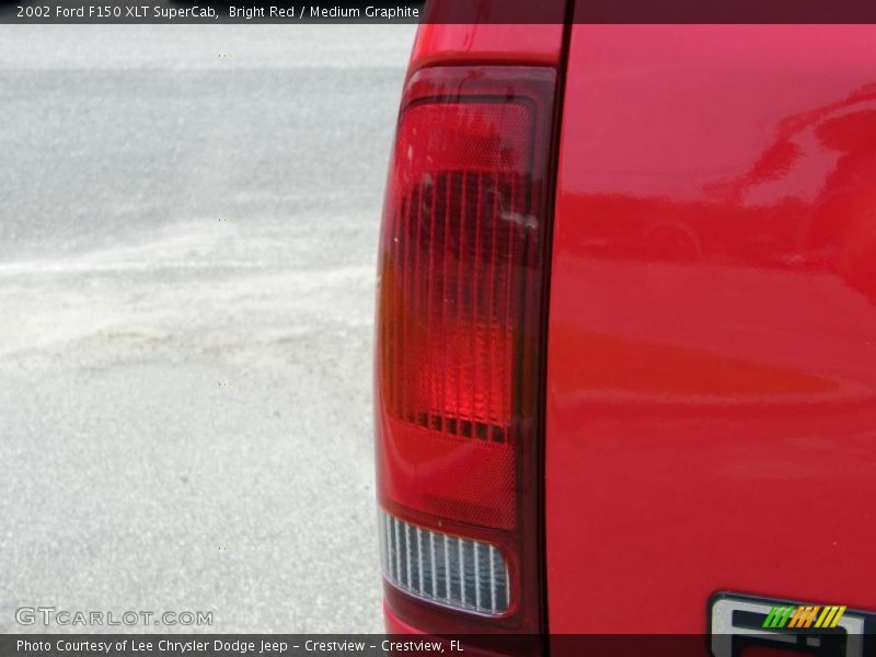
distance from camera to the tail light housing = 1.39 meters.
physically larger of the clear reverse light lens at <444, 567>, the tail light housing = The tail light housing.
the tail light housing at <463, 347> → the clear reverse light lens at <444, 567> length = 0.18 meters.
